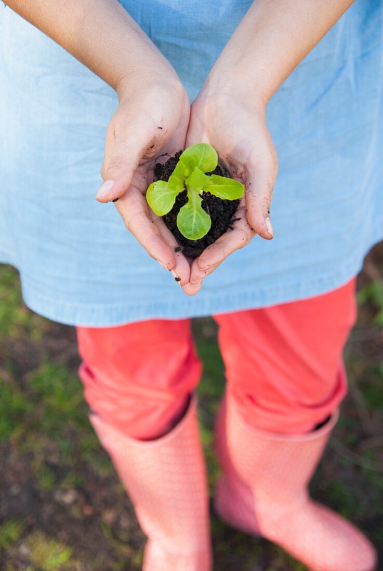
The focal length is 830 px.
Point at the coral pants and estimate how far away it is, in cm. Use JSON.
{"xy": [253, 361], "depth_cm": 97.6}
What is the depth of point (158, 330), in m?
0.956
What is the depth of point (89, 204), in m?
0.863
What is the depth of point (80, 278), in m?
0.901
